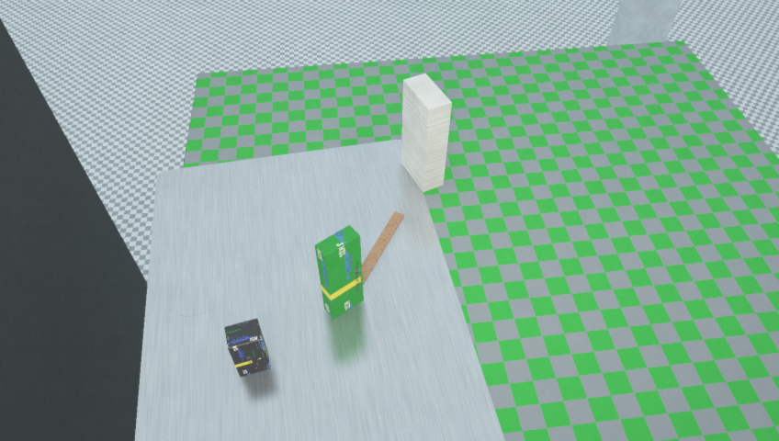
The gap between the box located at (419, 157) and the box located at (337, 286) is 194 millimetres.
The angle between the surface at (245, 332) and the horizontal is 0 degrees.
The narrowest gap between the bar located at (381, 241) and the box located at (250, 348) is 136 millimetres.
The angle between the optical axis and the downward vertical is 41 degrees.
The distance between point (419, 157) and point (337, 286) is 244 millimetres.
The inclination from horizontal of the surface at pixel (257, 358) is 90 degrees.
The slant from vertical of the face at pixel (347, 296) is 0 degrees.
